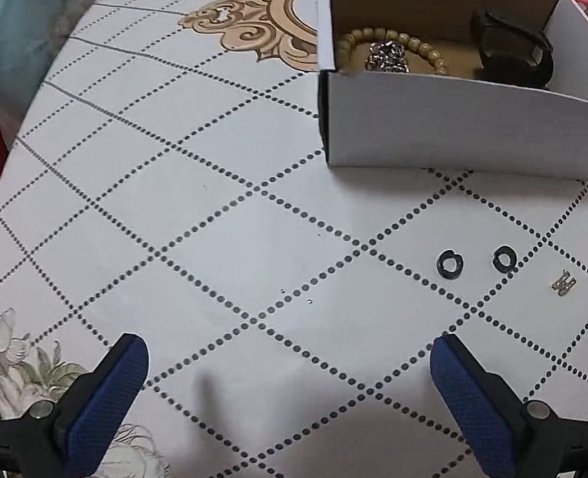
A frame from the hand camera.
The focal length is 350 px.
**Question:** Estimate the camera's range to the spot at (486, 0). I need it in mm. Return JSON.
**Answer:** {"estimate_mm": 165}

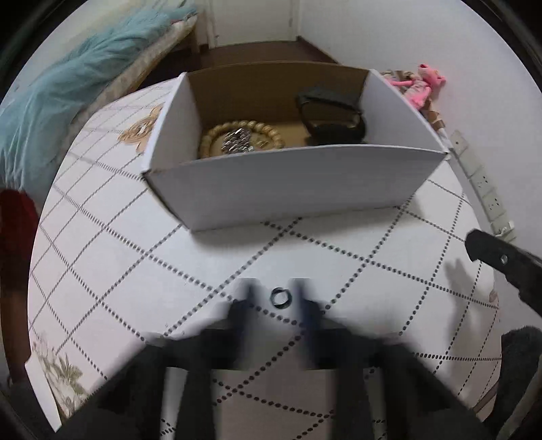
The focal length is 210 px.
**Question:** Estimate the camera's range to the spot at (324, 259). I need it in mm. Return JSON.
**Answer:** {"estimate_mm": 139}

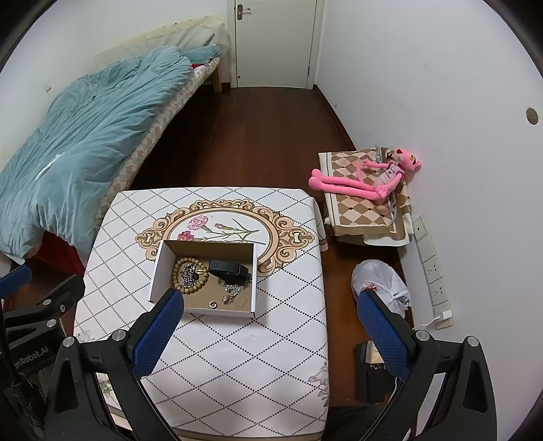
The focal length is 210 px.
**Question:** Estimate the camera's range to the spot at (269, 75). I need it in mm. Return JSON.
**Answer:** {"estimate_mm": 1855}

